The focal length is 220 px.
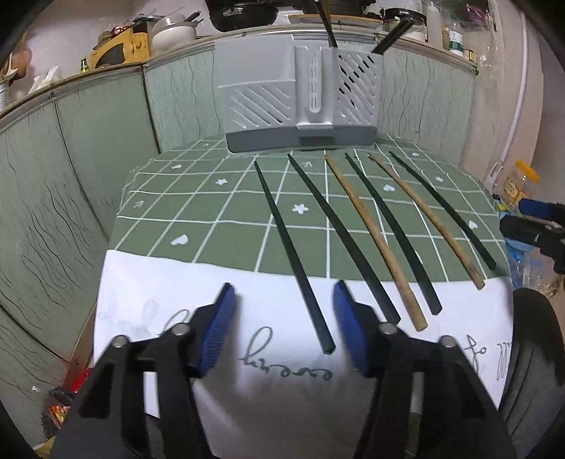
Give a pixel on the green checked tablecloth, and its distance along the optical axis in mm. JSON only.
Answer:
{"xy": [198, 212], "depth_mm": 202}

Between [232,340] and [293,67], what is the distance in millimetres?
307

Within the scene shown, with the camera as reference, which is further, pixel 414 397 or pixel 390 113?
pixel 390 113

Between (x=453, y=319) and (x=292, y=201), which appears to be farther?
(x=292, y=201)

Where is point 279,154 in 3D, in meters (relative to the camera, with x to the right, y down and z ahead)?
(-0.005, -0.117, 0.299)

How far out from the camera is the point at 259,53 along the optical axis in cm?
21.6

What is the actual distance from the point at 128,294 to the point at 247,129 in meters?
0.25

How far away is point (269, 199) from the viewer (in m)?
0.21

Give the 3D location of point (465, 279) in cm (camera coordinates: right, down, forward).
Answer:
(14.7, 3.6, 12.5)

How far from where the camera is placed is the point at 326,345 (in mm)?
105

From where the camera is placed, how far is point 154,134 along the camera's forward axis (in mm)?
767

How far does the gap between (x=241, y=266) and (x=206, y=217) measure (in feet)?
0.24

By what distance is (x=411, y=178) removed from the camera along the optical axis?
0.795ft

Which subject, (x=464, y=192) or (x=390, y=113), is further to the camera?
(x=390, y=113)

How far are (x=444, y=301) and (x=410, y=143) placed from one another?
1.234 ft

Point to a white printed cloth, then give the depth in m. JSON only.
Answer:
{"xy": [148, 290], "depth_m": 0.133}

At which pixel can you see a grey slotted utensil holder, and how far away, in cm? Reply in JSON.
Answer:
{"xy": [300, 102], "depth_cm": 26.3}

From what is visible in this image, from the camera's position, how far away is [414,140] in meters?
0.66

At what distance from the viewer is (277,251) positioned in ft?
0.52

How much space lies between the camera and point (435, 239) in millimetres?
160
